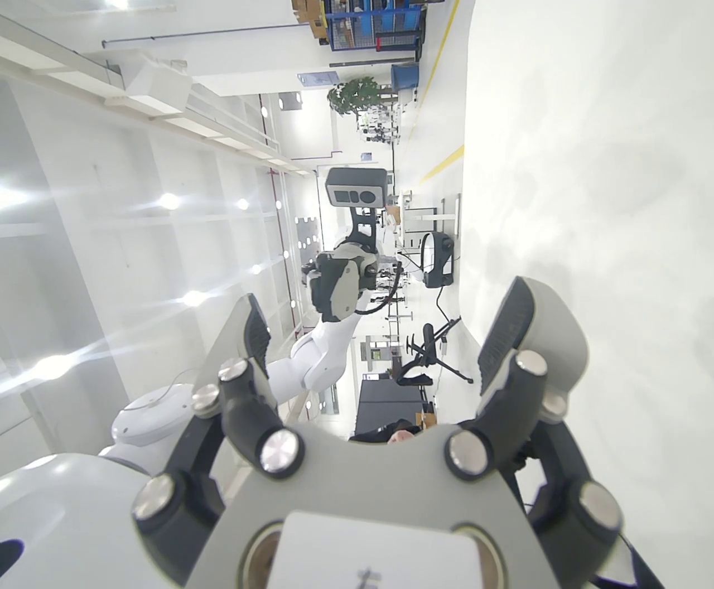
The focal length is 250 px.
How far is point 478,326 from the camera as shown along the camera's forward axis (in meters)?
0.441

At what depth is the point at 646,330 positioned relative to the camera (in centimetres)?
15.8

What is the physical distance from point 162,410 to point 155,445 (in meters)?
0.048

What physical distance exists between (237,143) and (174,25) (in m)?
1.804

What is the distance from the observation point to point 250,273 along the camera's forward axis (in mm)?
5886

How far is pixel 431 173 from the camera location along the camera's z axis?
408.8 cm

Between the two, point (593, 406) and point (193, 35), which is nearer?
point (593, 406)

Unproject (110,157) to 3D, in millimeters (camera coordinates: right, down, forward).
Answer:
(-3861, -1700, 3579)

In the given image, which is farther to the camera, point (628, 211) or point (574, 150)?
point (574, 150)

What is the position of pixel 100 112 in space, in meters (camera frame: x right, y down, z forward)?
(-3.911, -2.291, 3.473)

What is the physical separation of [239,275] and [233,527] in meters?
6.354

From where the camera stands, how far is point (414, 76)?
4.702 meters

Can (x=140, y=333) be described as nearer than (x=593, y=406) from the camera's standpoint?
No

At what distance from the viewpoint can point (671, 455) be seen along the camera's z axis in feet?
0.468

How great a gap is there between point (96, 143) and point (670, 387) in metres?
5.577

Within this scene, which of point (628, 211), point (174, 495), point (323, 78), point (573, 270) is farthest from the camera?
point (323, 78)

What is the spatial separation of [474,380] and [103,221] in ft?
17.202

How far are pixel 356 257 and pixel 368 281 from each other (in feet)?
0.106

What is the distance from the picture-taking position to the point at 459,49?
2.605 m

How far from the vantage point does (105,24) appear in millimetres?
3526

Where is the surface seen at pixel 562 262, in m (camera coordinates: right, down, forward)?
(0.171, -0.012, 0.230)

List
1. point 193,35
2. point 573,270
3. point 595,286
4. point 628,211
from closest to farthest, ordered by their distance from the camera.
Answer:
1. point 628,211
2. point 595,286
3. point 573,270
4. point 193,35

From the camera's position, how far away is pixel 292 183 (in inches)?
273.01
